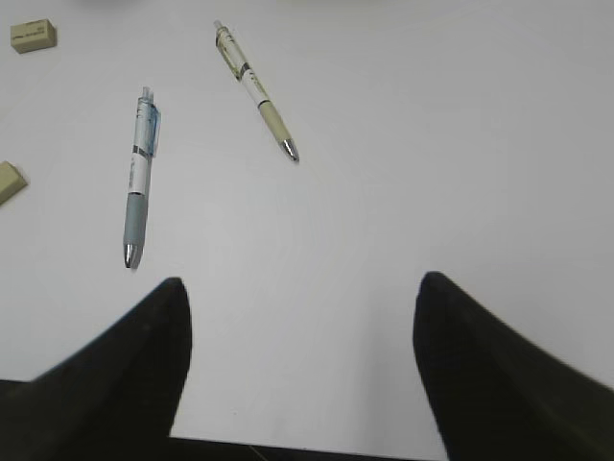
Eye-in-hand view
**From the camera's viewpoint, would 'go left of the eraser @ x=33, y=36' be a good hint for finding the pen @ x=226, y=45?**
No.

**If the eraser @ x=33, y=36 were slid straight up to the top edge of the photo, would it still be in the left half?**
Yes.

